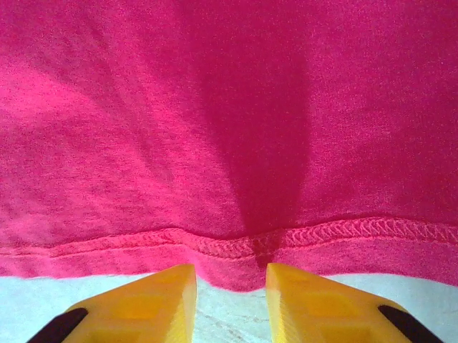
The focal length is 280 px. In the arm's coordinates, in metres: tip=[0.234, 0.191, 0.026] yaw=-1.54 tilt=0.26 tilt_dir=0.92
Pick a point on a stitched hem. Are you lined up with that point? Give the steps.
Stitched hem: at (214, 246)
Going straight down, the gripper lands at: (236, 258)
Gap right in the image ≈ -0.008 m
Gap up in the image ≈ 0.004 m
Image right, in the arm's axes = (cos(yaw), sin(yaw)) = (cos(-1.54), sin(-1.54)) = (0.031, -1.000)
Image up, in the arm's axes = (-sin(yaw), cos(yaw)) = (1.000, 0.031)
Move = gap right × image right + gap up × image up = -0.008 × (0.031, -1.000) + 0.004 × (1.000, 0.031) = (0.004, 0.008) m
New position = tip + move = (0.234, 0.191) + (0.004, 0.008) = (0.238, 0.199) m
Length of the move = √(0.004² + 0.008²) = 0.009 m
Lined up (within 0.02 m)? 0.009 < 0.02, so yes
